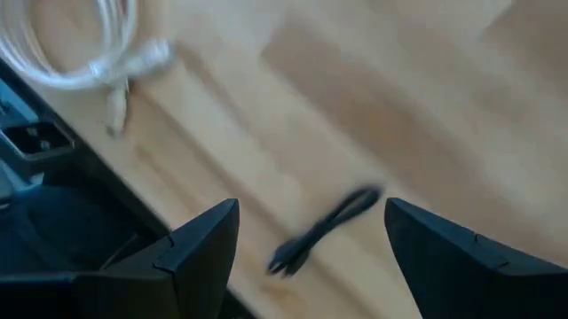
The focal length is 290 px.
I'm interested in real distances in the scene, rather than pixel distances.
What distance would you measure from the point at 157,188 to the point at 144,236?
2.54 inches

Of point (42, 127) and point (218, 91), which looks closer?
point (218, 91)

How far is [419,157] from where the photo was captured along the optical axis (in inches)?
7.52

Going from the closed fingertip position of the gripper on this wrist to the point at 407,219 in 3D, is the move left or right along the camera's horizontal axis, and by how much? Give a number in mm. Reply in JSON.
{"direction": "right", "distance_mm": 26}

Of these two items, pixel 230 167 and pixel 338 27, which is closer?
pixel 338 27

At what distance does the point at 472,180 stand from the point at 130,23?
0.279 m

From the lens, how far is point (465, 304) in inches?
2.60

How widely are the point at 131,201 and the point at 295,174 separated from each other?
0.620ft

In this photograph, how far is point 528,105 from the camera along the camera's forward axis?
0.535 feet

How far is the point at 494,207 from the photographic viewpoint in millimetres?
184

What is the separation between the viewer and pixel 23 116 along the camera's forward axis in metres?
0.283

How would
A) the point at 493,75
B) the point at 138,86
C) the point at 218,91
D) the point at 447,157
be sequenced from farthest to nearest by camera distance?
the point at 138,86 → the point at 218,91 → the point at 447,157 → the point at 493,75

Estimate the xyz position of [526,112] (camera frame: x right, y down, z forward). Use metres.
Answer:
(0.137, -0.027, 0.164)

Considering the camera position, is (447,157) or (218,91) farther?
(218,91)

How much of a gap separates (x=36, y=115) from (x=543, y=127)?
1.357ft

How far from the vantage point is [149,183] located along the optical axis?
285 mm

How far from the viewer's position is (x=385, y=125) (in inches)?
7.60

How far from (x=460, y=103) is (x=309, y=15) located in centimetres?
11.1

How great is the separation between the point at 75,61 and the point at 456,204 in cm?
35.1

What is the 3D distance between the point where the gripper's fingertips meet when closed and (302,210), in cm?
12.6

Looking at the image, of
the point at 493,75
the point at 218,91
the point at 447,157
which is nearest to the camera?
the point at 493,75

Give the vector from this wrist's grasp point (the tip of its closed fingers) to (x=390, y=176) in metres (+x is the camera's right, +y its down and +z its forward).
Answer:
(0.060, -0.006, 0.092)

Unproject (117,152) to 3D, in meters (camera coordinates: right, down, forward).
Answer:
(-0.174, -0.007, 0.289)

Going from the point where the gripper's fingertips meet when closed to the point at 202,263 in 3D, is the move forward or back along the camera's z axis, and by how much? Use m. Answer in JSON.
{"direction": "back", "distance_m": 0.038}

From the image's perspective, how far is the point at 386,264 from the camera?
220 millimetres

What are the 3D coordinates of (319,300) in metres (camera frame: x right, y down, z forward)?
(0.027, 0.125, 0.253)

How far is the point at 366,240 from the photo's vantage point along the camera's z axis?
221 mm
